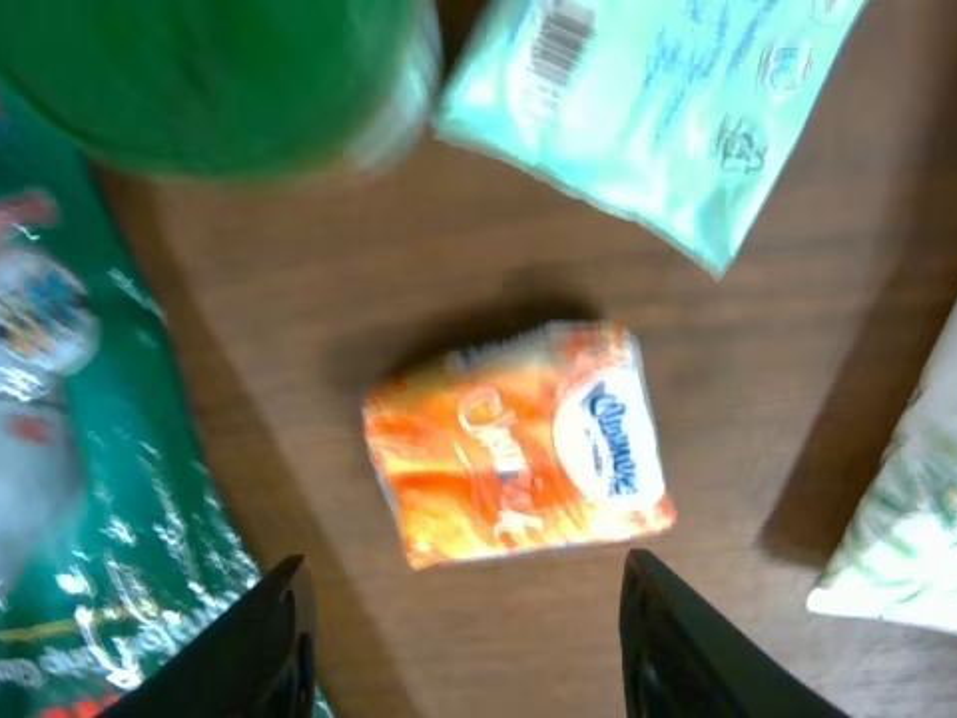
**Tell me the width of the small orange tissue pack in the real world. Measure in mm. Roughly is fine.**
approximately 74 millimeters

**Out of the small orange tissue pack and the green packet at (640, 98), which is closer in?**
the green packet

**How far is it from the green packet at (640, 98) over to the small orange tissue pack at (513, 431), in mm? Roughly is fine.**
approximately 85 millimeters

